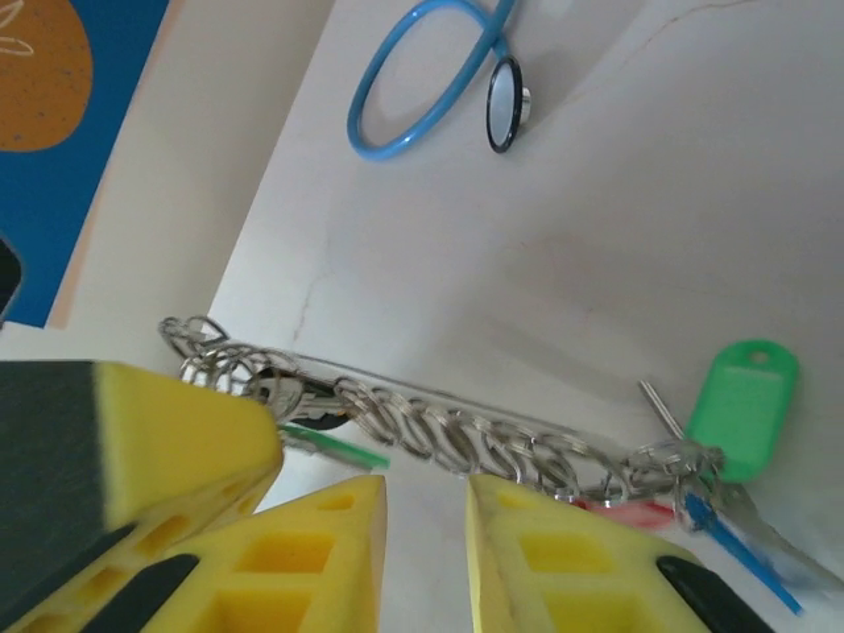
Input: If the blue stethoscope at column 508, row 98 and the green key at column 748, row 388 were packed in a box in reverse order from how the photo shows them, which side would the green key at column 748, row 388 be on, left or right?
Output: left
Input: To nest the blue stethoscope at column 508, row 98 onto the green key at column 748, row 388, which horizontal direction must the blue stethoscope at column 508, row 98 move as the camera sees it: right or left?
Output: right
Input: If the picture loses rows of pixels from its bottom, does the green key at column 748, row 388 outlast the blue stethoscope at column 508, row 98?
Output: no
